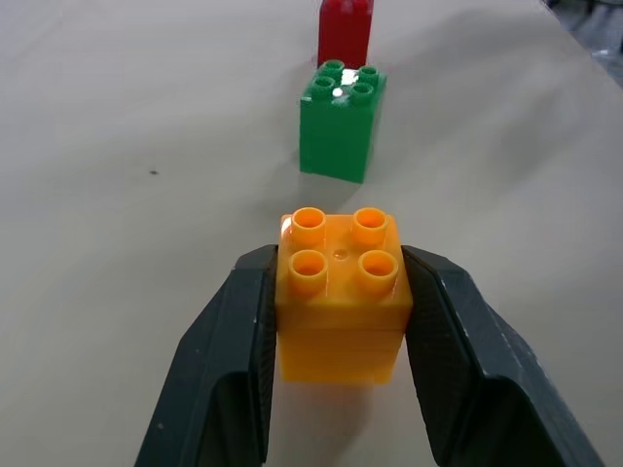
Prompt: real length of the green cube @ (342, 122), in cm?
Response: 4.6 centimetres

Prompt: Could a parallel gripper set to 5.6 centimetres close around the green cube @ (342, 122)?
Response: yes

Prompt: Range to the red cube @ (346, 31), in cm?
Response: 21.0 centimetres

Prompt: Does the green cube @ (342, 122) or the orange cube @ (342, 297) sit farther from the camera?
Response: the green cube

